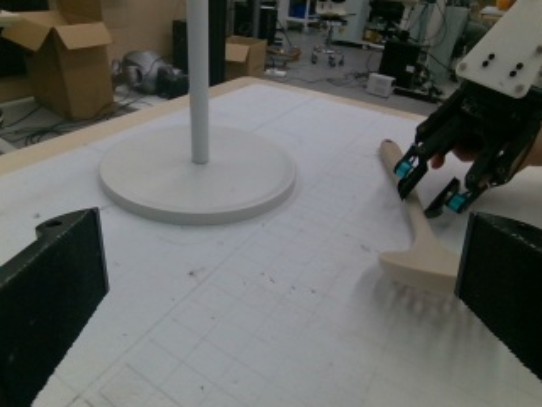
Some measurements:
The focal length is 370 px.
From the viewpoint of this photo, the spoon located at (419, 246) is 0.311 m away.
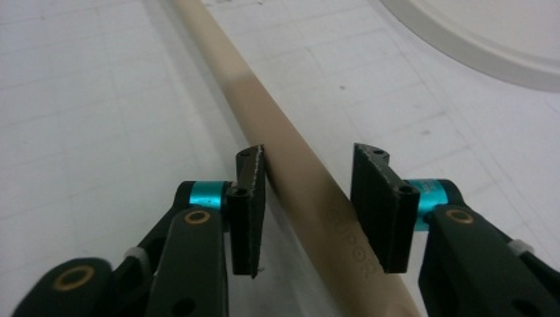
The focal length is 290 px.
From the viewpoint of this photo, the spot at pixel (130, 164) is 0.114 m away.
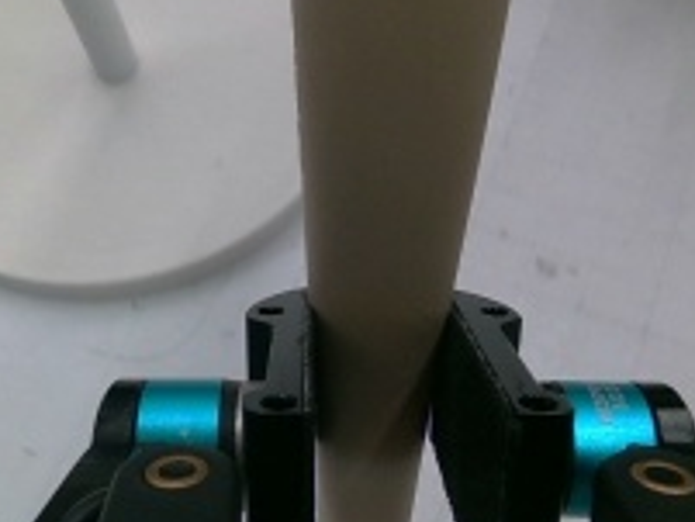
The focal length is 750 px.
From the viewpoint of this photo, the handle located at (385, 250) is 0.087 m away.
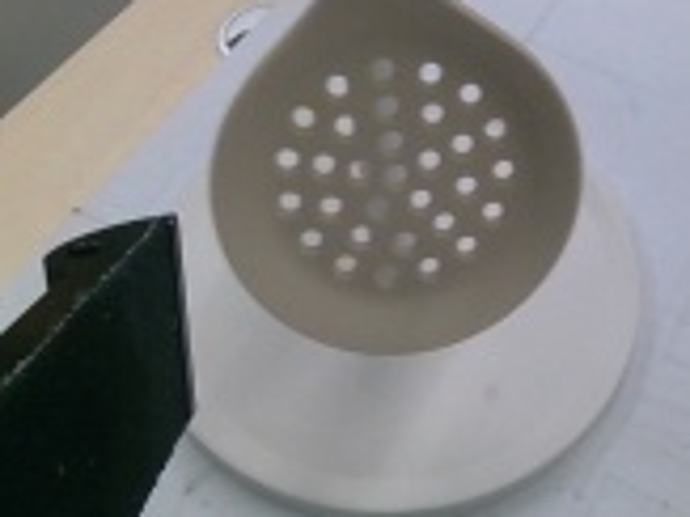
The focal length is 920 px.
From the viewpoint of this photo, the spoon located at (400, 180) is 0.257 m away.
